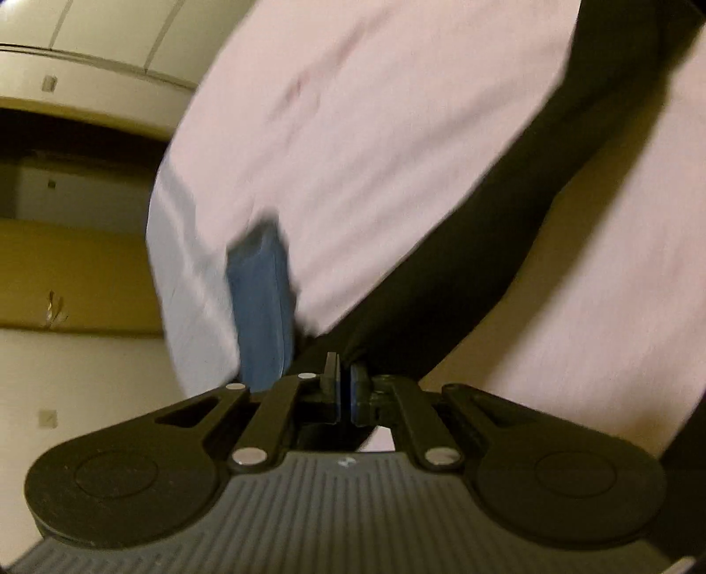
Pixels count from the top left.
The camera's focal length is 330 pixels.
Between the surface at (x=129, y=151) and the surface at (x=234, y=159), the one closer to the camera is the surface at (x=234, y=159).
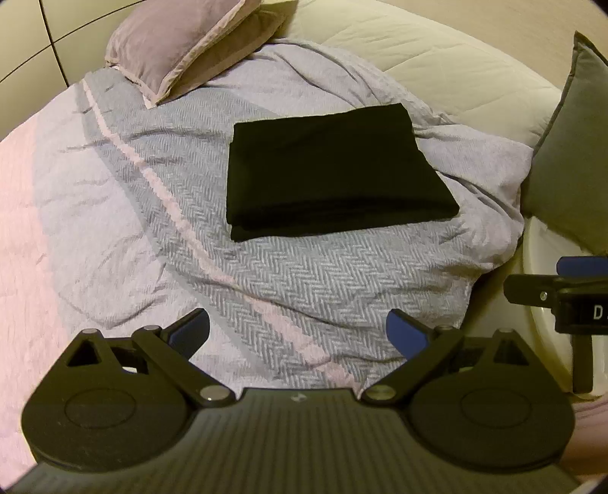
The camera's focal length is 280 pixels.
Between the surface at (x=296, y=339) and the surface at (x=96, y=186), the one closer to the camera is the surface at (x=296, y=339).
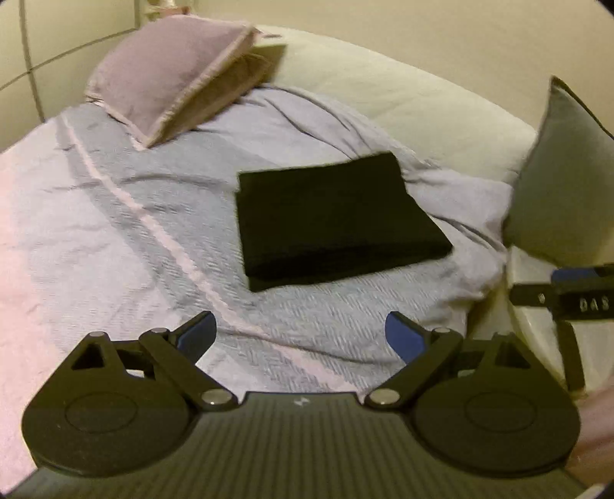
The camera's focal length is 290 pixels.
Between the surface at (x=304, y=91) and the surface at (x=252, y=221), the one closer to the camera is the surface at (x=252, y=221).
